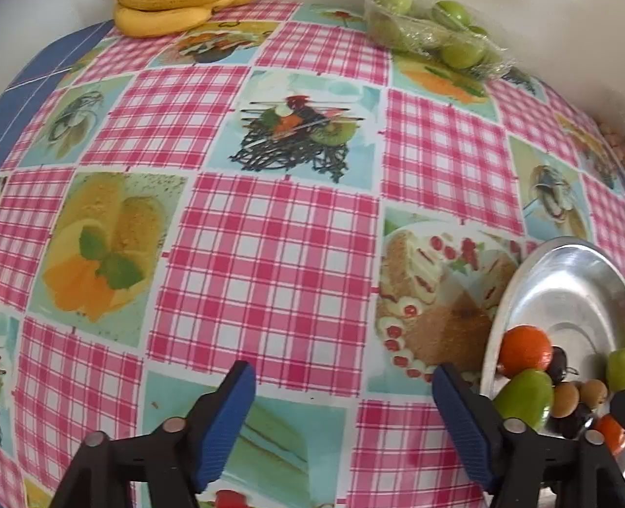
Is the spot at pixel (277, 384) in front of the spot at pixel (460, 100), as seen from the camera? yes
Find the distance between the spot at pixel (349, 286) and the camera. 17.3 cm
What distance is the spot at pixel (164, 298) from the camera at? 16.2 cm
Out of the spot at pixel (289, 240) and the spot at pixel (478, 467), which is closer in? the spot at pixel (478, 467)
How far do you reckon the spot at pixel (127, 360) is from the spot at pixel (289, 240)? 12.4 cm
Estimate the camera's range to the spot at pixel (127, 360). 14.6 cm
